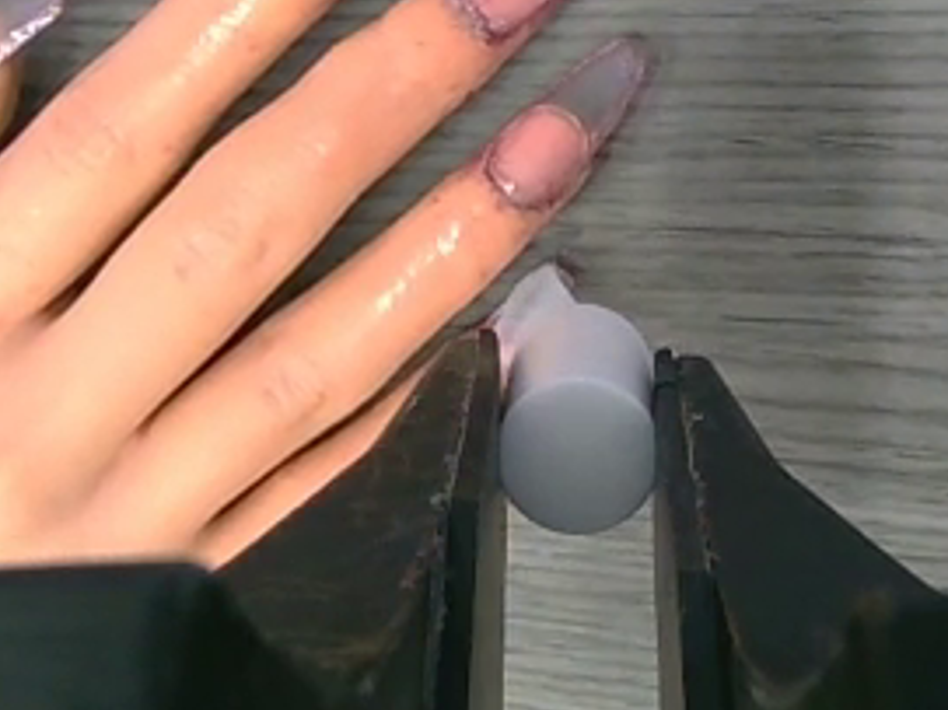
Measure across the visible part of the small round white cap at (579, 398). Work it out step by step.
Real span ≈ 1.4 cm
Endpoints: (507, 403), (653, 393)
Span in pixels = √((653 - 507)² + (403 - 393)²) = 146 px
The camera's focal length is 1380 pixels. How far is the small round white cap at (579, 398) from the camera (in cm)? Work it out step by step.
Depth = focal length · real span / span in pixels = 1380 · 1.4 / 146 = 13.2 cm
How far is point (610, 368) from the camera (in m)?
0.130
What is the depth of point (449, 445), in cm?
11.2
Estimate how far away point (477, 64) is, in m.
0.163
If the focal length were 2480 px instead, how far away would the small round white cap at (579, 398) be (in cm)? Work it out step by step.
Depth = focal length · real span / span in pixels = 2480 · 1.4 / 146 = 23.8 cm
